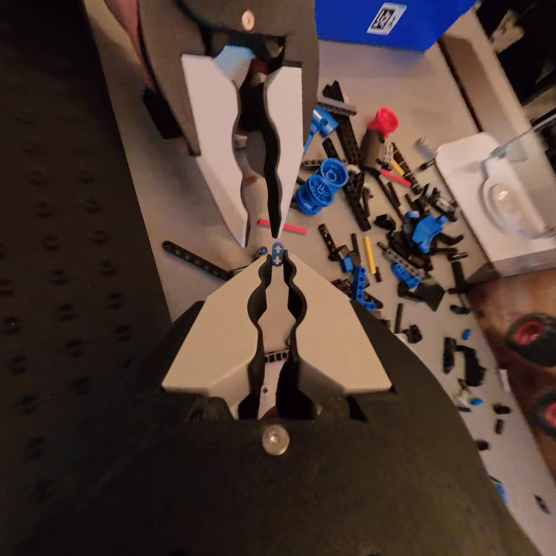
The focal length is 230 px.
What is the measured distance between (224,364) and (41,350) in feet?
0.418

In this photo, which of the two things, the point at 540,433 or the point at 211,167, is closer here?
the point at 211,167

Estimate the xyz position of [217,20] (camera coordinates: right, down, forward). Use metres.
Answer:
(-0.027, -0.116, 0.105)

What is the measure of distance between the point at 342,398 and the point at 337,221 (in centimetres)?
20.6

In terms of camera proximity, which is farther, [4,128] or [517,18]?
[517,18]

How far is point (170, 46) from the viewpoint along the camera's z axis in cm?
10.3

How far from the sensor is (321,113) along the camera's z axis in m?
0.253

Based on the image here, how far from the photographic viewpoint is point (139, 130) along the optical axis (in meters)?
0.192

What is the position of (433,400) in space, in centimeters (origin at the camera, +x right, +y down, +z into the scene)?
(4.1, 3.2, 6.1)

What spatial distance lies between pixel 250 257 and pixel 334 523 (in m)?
0.175

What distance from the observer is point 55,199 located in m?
0.144

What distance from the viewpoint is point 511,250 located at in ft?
1.068

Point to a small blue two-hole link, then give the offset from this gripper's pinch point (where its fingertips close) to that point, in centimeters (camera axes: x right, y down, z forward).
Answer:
(277, 254), offset (-0.1, 0.0, -0.6)

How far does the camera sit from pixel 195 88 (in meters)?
0.113

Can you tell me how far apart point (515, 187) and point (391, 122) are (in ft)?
0.839

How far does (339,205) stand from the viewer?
0.246 meters

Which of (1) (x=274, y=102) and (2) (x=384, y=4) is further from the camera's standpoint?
(2) (x=384, y=4)

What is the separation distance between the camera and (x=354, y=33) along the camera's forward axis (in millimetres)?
299
